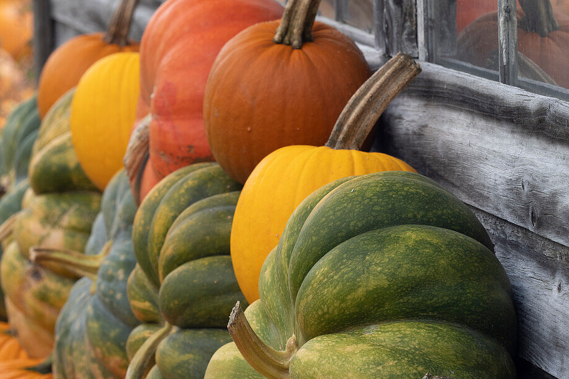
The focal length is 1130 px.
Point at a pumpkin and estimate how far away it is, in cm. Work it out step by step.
Location: (46, 227)
Edges: (29, 354), (70, 91)
Size in pixels = √((70 - 29)² + (354 - 91)²) = 266 px
True size ≈ 42.8 cm
Distance = focal length · true size / size in pixels = 1130 · 42.8 / 266 = 181.8 cm
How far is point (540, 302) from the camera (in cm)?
116.5
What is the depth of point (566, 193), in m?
1.134
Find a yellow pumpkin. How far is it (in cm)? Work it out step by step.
Location: (310, 173)
Edges: (233, 263), (413, 62)
Size in pixels = √((413 - 233)² + (263 - 62)²) = 270 px
True size ≈ 30.7 cm
Distance = focal length · true size / size in pixels = 1130 · 30.7 / 270 = 128.5 cm
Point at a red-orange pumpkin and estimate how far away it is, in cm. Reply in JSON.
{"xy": [282, 78], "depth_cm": 136.7}
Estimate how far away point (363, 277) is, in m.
1.095
